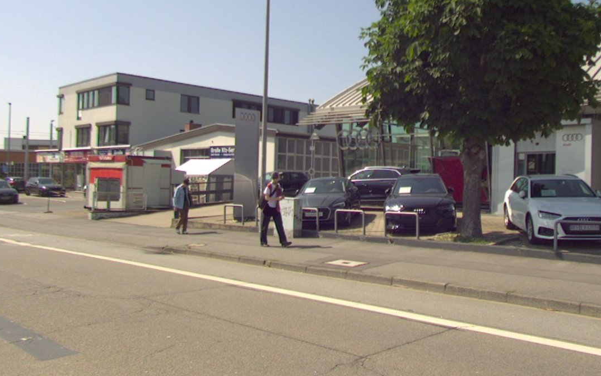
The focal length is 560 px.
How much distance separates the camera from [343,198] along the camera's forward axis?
16236 millimetres

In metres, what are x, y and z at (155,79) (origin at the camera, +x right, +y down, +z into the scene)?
(-13.75, -10.08, 54.04)

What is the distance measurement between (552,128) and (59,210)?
27051 mm

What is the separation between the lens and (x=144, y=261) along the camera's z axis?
37.4ft

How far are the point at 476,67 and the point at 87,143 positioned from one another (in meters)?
51.1

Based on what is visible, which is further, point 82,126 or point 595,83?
point 82,126

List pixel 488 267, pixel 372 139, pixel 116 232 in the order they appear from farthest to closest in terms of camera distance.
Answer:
pixel 372 139
pixel 116 232
pixel 488 267

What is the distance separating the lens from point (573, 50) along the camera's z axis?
10.5 metres

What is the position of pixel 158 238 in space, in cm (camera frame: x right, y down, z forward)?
(-406, 140, 1643)

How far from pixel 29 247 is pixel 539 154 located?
17884 millimetres

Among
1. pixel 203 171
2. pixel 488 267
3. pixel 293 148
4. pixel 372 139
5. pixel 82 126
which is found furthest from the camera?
pixel 82 126

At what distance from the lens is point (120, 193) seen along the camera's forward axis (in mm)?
25212

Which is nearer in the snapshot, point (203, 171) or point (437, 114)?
point (437, 114)

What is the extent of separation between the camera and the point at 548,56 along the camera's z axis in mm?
11031

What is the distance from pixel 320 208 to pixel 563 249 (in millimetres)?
7099

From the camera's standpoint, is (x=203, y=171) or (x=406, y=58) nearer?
(x=406, y=58)

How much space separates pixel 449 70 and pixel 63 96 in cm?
5689

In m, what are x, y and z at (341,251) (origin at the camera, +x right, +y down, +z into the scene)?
(0.90, 1.34, 12.12)

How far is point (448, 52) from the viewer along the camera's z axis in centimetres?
1066

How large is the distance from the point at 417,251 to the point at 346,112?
42.6 feet

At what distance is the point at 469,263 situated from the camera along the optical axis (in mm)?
10111

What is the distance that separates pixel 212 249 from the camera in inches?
520

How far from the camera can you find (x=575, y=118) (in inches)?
446
